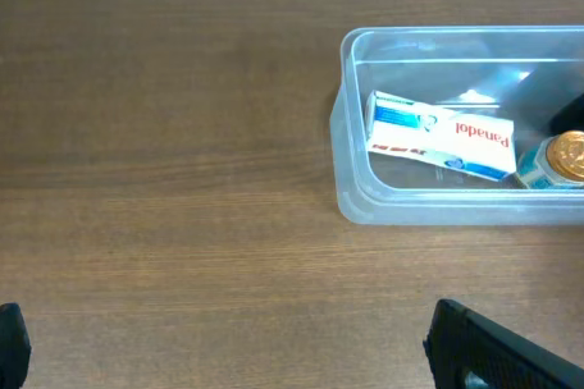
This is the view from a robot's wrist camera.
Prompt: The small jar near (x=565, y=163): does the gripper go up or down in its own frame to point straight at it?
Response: down

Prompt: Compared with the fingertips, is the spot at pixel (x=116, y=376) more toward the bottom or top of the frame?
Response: bottom

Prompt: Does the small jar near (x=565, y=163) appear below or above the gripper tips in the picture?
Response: above

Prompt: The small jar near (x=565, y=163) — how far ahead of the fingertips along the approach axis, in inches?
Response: ~8.5 in

